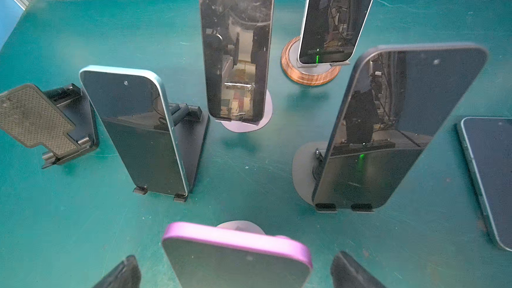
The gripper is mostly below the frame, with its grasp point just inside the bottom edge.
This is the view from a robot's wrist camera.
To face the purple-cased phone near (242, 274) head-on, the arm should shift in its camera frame down.
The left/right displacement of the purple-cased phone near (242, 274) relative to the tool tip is 7 millimeters right.
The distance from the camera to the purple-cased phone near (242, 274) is 101 millimeters.
